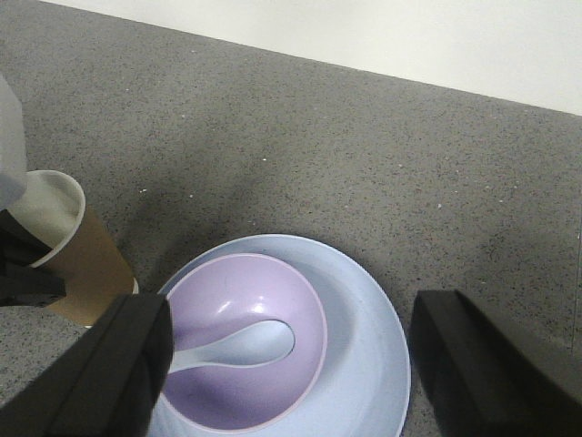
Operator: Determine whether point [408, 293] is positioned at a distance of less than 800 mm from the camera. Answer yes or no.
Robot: yes
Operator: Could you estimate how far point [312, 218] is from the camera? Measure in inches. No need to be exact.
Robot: 18 in
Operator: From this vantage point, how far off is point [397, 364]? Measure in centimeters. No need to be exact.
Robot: 35 cm
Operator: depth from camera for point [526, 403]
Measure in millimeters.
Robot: 77 mm
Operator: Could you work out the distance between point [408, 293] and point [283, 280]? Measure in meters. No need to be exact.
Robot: 0.12 m
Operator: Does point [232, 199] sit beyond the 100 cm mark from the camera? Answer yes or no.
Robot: no
